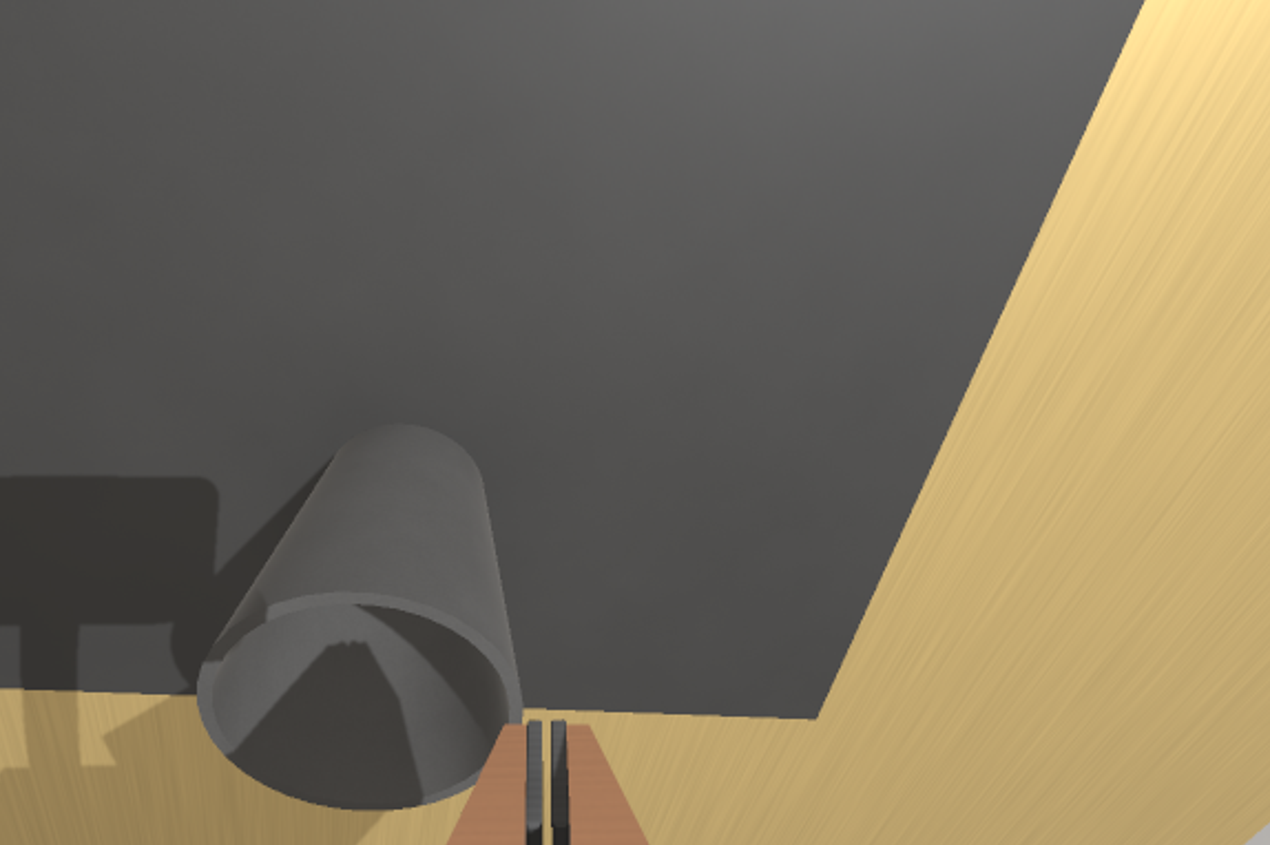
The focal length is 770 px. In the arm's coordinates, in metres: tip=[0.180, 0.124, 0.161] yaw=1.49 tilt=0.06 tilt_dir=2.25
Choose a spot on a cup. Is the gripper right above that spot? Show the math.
Cup: pixel (366, 666)
Spot straight below the gripper: (525, 377)
Error right in the picture ≈ -0.046 m
Error up in the picture ≈ -0.063 m
Picture right, in the arm's axes = (cos(yaw), sin(yaw)) = (cos(1.49), sin(1.49)) = (0.081, 0.997)
Picture up, in the arm's axes = (-sin(yaw), cos(yaw)) = (-0.997, 0.081)
Move = error right * picture right + error up * picture up = -0.046 * (0.081, 0.997) + (-0.063) * (-0.997, 0.081) = (0.059, -0.051) m
New position = tip + move = (0.180, 0.124) + (0.059, -0.051) = (0.239, 0.073) m
Distance to move = sqrt(0.059^2 + (-0.051)^2) = 0.078 m
Lined up (within 0.02 m)? 0.078 >= 0.02, so no
